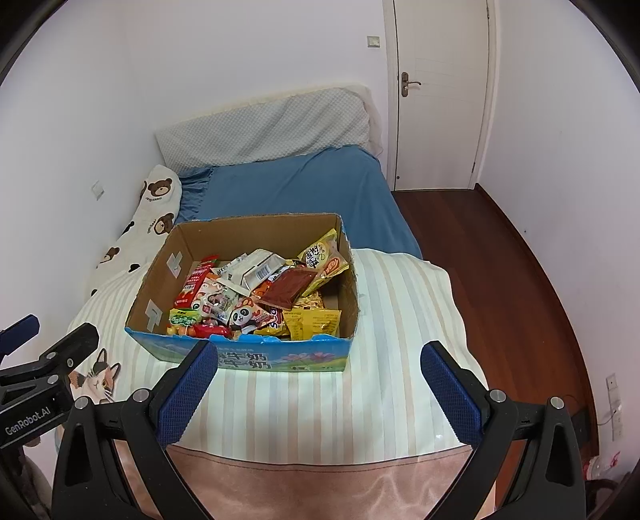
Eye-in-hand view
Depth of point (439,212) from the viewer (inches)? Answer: 69.9
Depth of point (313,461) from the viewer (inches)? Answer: 10.9
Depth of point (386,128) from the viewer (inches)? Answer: 61.6
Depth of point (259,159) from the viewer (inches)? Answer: 62.4
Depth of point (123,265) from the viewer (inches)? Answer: 37.1
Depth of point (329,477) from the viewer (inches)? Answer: 10.3
